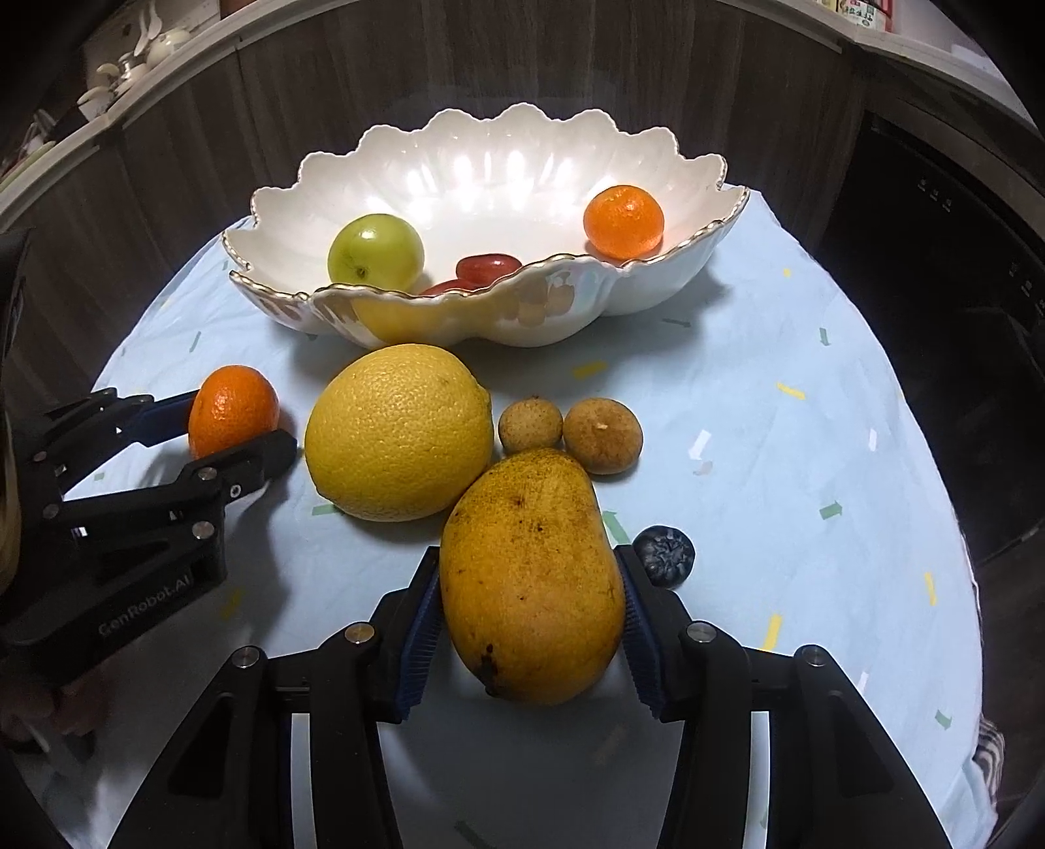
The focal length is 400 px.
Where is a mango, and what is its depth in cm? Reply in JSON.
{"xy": [533, 575], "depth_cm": 8.8}
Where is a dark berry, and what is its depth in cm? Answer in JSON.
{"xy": [665, 556], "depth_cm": 11.3}
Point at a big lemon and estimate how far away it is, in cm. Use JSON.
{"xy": [399, 432], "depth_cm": 9.7}
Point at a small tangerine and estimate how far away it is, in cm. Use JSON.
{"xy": [624, 221], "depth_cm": 18.0}
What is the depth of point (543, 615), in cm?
8.2
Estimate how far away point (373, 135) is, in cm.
22.5
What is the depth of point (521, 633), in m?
0.080
